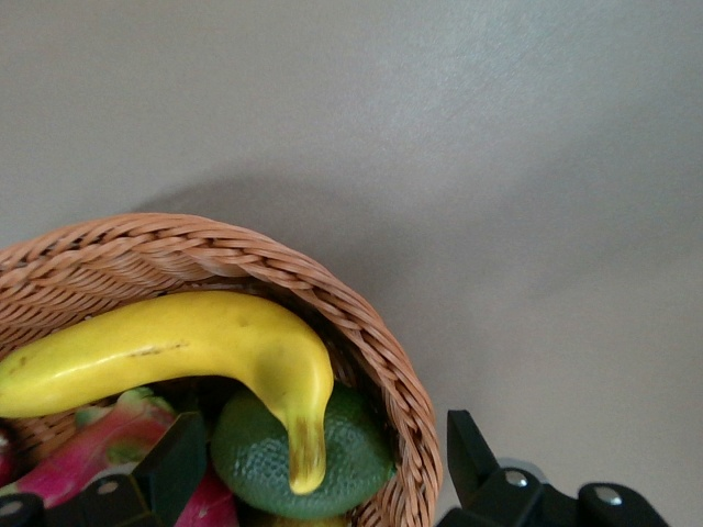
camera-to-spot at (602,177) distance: 23.3cm
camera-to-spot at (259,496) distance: 18.1cm
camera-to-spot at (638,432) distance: 26.2cm
